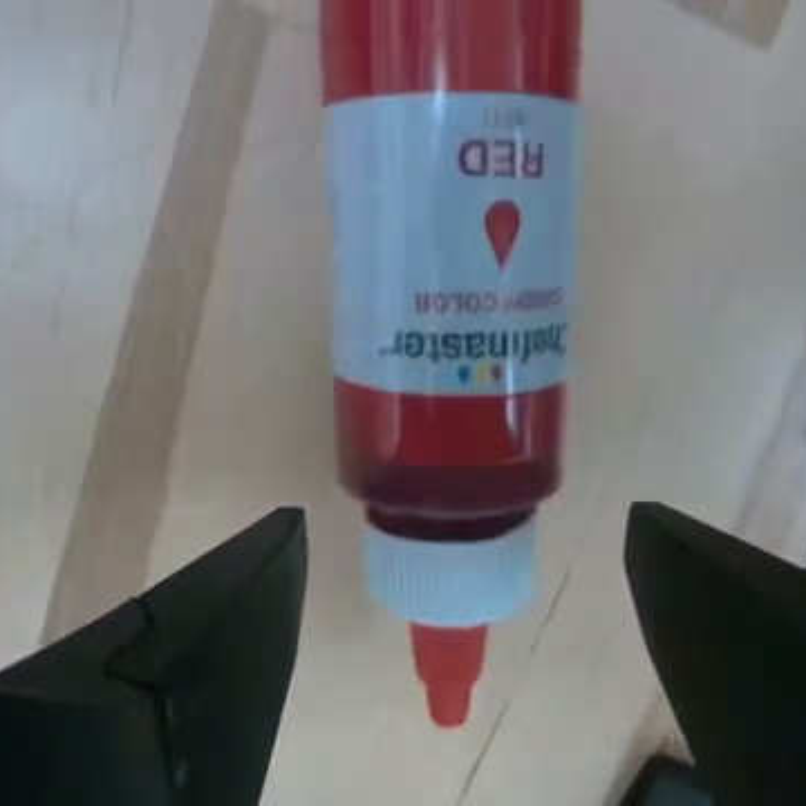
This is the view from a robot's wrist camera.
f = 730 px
<question>What is the Euclidean distance from the gripper fingertips to the white label seen at [453, 160]?
A) 8.1 centimetres
B) 5.4 centimetres</question>
<answer>B</answer>
<question>The gripper needs to line up with the red candy-colour bottle seen at [453, 70]; what side-to-side move does that take (centimeters)?</question>
<answer>Left: 0.5 centimetres</answer>
<question>Compute the up-down displacement of the red candy-colour bottle seen at [453, 70] from the gripper's pointing axis in the end effector's frame.
A) down: 6.4 centimetres
B) up: 6.4 centimetres</question>
<answer>B</answer>
